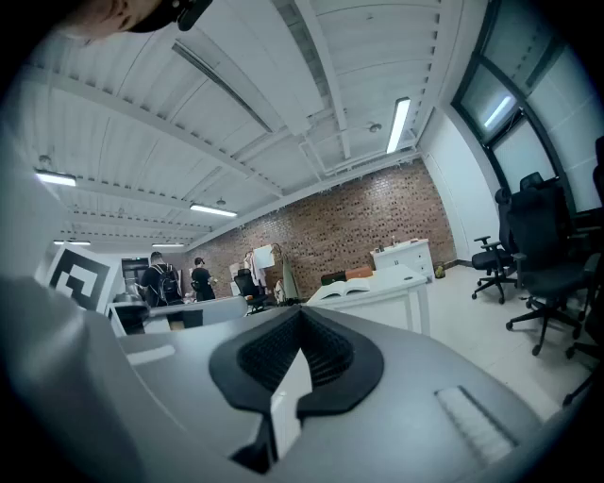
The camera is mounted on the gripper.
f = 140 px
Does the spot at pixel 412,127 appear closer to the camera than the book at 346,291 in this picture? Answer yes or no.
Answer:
no
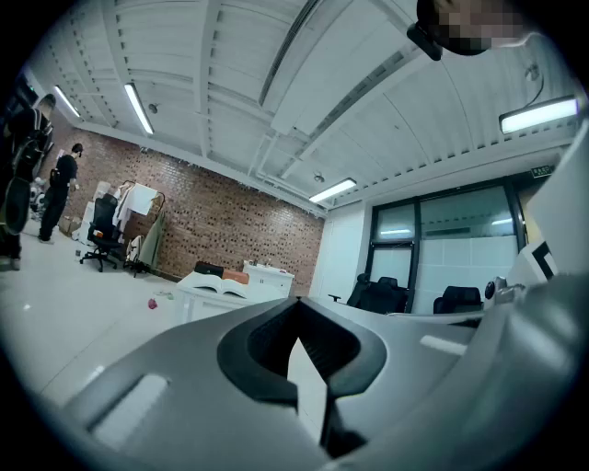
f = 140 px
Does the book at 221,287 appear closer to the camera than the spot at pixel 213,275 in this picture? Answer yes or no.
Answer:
yes
